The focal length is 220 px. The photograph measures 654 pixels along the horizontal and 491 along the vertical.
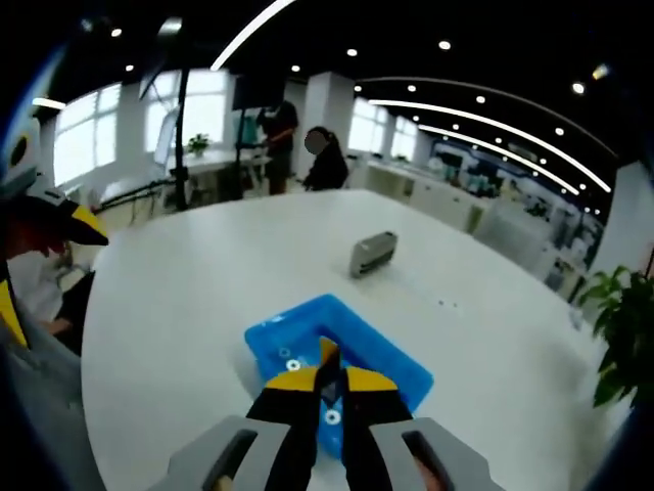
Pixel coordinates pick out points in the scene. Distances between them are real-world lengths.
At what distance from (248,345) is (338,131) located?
3.906 metres

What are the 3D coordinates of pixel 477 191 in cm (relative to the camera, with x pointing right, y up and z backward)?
(320.5, 149.1, -372.4)

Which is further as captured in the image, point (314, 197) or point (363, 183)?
point (363, 183)

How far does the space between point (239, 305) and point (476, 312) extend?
1.482 feet

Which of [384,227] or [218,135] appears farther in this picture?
[218,135]

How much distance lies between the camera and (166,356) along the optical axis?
0.195m

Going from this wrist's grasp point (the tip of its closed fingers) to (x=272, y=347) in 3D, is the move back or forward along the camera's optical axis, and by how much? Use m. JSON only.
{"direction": "forward", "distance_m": 0.111}

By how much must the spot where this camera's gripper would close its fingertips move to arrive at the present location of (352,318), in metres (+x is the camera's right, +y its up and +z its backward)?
(0.022, -0.008, -0.127)

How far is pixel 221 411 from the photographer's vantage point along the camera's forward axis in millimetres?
164

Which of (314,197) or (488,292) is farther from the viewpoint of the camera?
(314,197)

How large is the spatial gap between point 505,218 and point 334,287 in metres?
1.313

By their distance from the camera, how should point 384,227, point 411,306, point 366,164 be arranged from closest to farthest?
1. point 411,306
2. point 384,227
3. point 366,164

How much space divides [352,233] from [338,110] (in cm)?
350.8

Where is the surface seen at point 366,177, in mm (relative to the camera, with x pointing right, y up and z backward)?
(508, 1167, -2854)

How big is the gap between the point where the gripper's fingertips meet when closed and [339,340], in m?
0.152

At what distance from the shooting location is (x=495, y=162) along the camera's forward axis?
3.418 m

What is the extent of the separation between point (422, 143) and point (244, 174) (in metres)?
5.149

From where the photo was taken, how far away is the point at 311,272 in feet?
1.332

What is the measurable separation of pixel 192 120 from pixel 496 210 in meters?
4.148

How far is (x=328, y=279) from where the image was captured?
0.395 m

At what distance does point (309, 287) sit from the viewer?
0.366 meters

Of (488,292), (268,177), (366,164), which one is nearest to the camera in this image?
(488,292)

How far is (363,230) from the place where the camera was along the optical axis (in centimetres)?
62.2

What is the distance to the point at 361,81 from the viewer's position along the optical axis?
9.672 ft

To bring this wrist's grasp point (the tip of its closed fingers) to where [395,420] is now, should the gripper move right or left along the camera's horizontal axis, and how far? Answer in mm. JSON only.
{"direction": "right", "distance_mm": 18}

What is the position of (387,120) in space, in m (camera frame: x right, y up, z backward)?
(1.433, 3.489, -4.418)

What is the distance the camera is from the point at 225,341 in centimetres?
24.4
